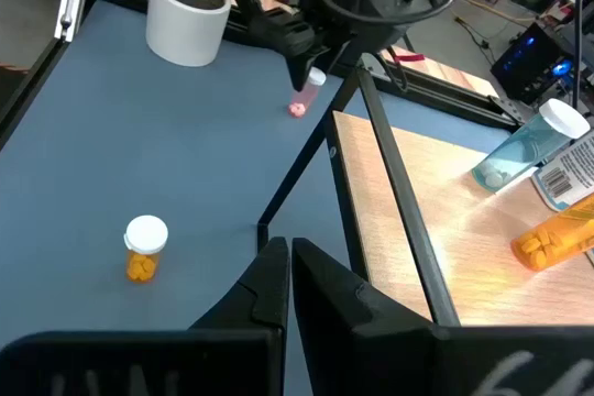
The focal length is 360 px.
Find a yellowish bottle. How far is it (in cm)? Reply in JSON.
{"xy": [581, 227], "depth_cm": 17.6}
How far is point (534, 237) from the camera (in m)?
0.199
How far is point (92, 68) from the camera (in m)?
0.389
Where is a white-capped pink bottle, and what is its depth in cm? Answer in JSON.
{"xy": [303, 99], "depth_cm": 44.9}
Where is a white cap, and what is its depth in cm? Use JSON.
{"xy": [146, 230], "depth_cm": 23.3}
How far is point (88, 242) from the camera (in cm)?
27.7
